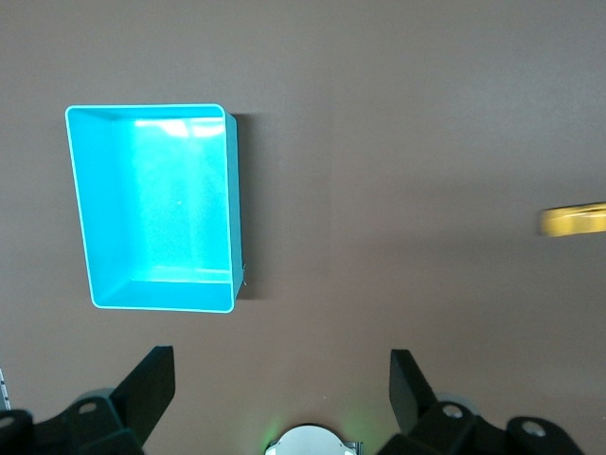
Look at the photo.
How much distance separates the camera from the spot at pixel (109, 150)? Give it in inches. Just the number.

24.8

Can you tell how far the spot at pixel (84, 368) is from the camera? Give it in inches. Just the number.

29.4

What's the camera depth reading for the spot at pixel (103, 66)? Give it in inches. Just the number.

24.0

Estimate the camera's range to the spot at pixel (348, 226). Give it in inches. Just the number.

25.4

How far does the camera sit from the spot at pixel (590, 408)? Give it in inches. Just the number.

27.4

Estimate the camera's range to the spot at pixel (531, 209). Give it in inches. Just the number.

24.3

